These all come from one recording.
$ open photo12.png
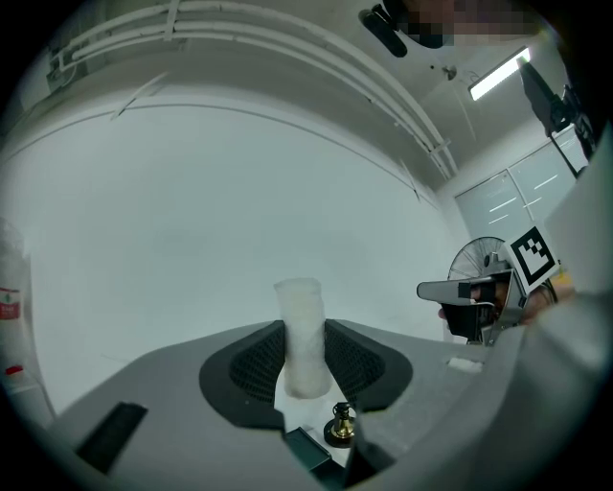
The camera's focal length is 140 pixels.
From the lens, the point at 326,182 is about 65.7 cm away.
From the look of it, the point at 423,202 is 133.9 cm from the camera.
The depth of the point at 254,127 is 58.2 cm.
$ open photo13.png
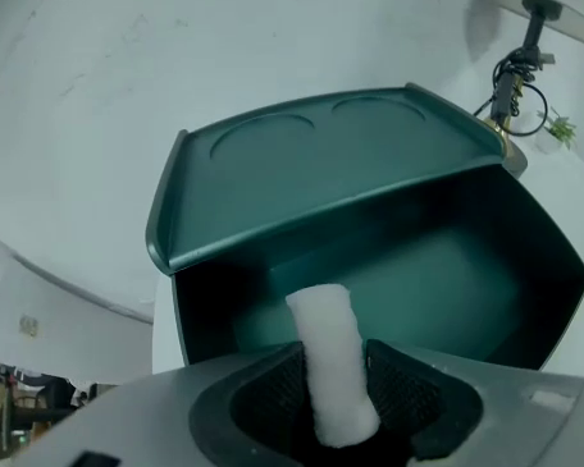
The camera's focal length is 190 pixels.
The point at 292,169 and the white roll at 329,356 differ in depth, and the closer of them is the white roll at 329,356.
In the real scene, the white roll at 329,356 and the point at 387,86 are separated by 27.3 cm, point to point.
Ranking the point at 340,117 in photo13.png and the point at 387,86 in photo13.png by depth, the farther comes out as the point at 387,86 in photo13.png.
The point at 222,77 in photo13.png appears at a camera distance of 17.6 cm.
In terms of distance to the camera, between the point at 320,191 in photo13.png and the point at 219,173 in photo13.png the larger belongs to the point at 219,173 in photo13.png.
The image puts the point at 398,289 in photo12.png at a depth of 64.3 cm.
